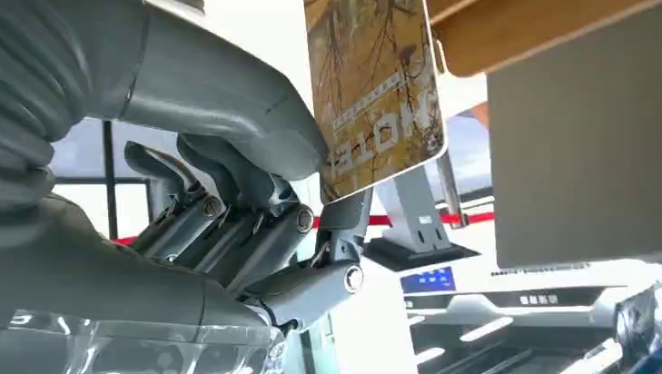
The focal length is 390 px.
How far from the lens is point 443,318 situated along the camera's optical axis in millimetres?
9077

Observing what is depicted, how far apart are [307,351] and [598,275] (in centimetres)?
556.2

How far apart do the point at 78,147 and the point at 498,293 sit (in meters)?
8.03

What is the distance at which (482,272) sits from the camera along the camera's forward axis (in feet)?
27.66

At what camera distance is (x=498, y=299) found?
26.805 feet

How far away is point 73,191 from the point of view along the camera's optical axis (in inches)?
114.80

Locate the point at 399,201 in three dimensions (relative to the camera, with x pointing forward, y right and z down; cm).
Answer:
(153.2, 26.4, 5.8)

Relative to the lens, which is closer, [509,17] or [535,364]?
[509,17]

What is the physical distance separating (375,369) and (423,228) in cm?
264.1

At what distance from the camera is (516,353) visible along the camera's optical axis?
663.0cm

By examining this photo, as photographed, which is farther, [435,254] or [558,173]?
[435,254]

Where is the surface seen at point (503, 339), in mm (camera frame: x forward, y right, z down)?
(7527, 3323, 2952)

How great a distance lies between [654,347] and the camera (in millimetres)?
4997

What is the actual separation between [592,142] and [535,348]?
8019mm

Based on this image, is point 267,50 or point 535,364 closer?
point 267,50

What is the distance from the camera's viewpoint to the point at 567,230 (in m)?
0.26

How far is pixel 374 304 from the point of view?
12.644 feet
